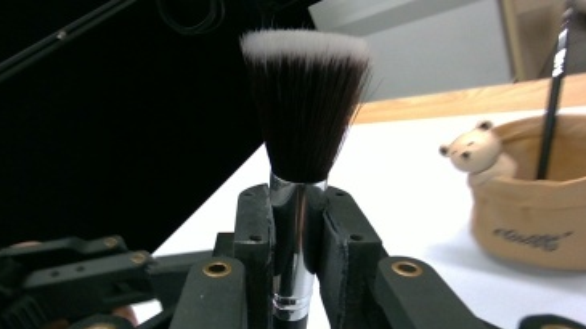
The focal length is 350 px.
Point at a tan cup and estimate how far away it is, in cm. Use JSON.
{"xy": [537, 217], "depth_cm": 19.8}
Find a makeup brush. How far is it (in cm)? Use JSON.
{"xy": [307, 64], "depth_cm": 7.1}
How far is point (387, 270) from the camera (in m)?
0.071
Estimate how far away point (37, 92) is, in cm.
101.4
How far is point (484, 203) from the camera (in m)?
0.221
